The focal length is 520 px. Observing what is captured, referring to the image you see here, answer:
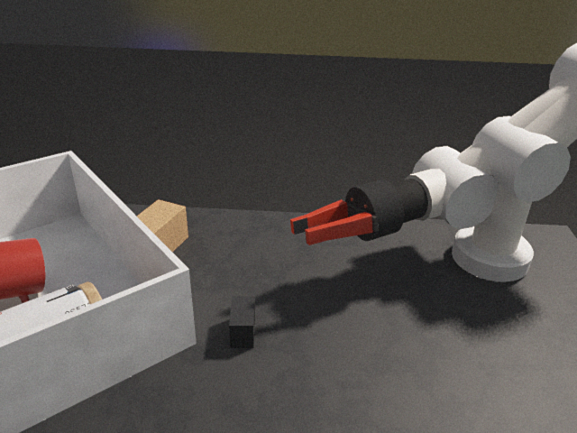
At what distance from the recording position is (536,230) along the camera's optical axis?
2.994 feet

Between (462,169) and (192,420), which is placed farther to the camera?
(462,169)

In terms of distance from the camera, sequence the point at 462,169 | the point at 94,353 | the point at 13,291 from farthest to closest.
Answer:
the point at 462,169
the point at 13,291
the point at 94,353

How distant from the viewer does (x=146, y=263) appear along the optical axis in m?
0.701

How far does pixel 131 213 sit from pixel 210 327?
7.42 inches

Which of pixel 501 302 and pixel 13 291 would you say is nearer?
pixel 13 291

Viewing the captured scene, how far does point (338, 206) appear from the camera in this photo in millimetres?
723

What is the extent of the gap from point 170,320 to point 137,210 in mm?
370

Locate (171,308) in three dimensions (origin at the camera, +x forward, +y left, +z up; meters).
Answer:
(0.612, 0.138, -0.109)

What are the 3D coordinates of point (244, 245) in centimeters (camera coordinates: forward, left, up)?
(85.2, 7.2, -4.8)

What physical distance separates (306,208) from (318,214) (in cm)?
185.4

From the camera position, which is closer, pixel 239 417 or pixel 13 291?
pixel 239 417

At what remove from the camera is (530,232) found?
907 mm

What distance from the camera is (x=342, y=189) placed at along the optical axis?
2.735 metres

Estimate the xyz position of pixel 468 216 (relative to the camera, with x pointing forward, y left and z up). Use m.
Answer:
(0.750, -0.261, -0.001)

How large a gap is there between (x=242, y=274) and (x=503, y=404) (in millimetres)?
392

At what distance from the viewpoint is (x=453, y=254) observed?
2.729 ft

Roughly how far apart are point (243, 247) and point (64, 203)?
32.3 centimetres

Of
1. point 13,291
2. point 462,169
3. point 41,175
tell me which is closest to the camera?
point 13,291

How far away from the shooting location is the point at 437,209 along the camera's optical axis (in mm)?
733

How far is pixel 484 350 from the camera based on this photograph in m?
0.667

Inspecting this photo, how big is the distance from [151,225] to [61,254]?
0.159 meters

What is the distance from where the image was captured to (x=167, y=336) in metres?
0.627
